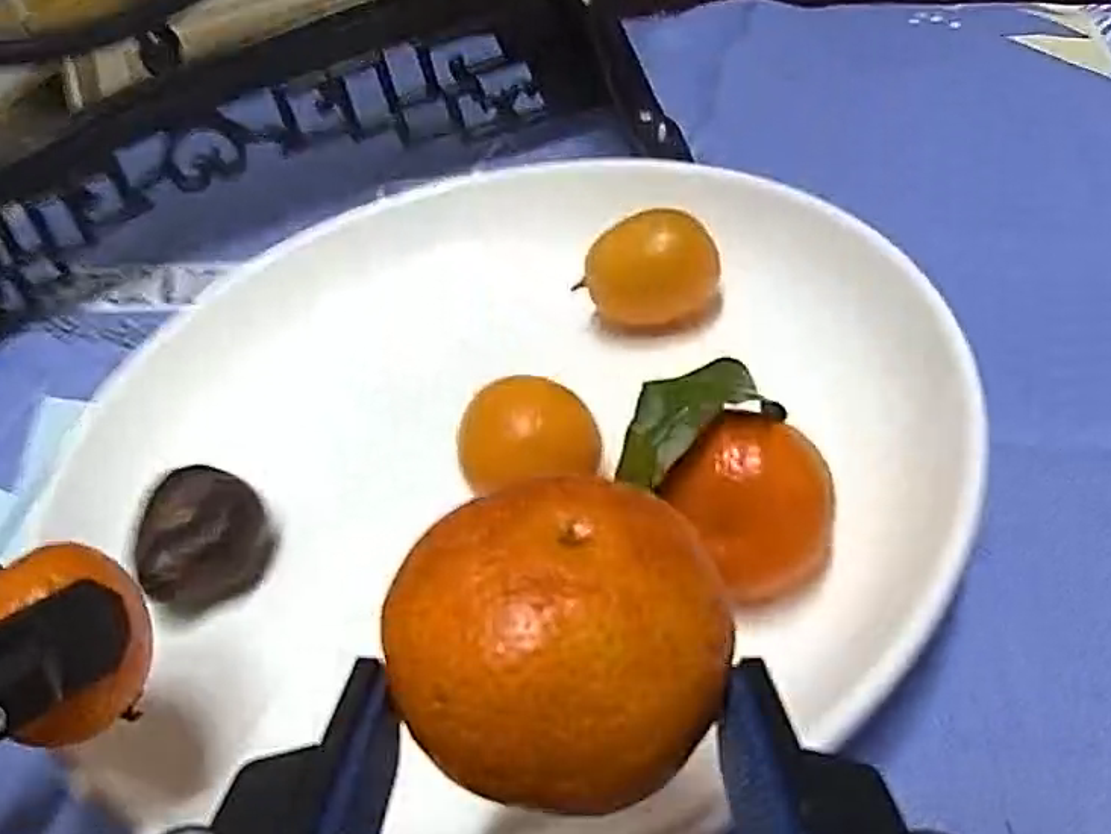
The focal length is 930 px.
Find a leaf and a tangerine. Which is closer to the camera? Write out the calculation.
Leaf: pixel (676, 413), depth ≈ 19.3 cm
Tangerine: pixel (558, 617), depth ≈ 10.2 cm
Compare the depths: 10.2 < 19.3
Answer: tangerine
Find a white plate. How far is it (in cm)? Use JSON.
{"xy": [323, 372], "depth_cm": 30.3}
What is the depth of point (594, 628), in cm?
10.2
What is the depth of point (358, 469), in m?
0.267
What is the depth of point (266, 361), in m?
0.305
